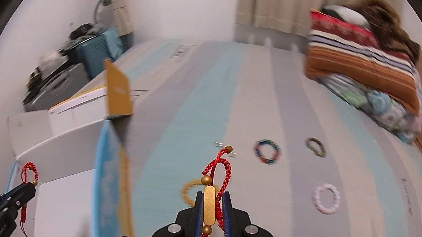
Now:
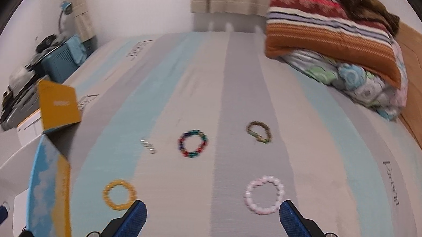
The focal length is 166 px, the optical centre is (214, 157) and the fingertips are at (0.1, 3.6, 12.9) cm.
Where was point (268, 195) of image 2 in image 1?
[328, 199]
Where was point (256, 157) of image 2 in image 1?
[317, 168]
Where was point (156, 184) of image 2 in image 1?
[241, 185]
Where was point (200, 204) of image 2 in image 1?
[282, 204]
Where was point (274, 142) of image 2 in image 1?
[327, 157]
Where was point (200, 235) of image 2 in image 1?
[285, 231]
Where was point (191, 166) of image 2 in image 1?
[271, 172]
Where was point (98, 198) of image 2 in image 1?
[176, 197]
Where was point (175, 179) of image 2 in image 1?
[259, 182]
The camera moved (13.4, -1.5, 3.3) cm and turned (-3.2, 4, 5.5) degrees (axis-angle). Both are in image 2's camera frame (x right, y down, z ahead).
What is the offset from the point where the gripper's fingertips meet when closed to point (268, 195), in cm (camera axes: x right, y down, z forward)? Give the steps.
Match in image 1: (328, 199)
Lens distortion: too large to triangulate
Depth by eye ≈ 26.3 cm
Right of the camera ≈ 9.0 cm
Down from the camera ≈ 6.4 cm
From the fingertips = (right, down, depth) - fingertips = (9.0, 6.4, 26.3) - (0.1, 3.6, 12.9) = (8.9, 2.8, 13.4) cm
Between the fingers? no
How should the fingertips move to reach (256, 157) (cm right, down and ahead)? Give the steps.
Match in image 1: (317, 168)
Lens distortion: too large to triangulate
Depth by eye ≈ 31.1 cm
Right of the camera ≈ 8.1 cm
Down from the camera ≈ 0.0 cm
From the fingertips = (right, down, depth) - fingertips = (8.1, 0.0, 31.1) - (0.1, 3.6, 12.9) = (8.0, -3.6, 18.2) cm
Between the fingers? no
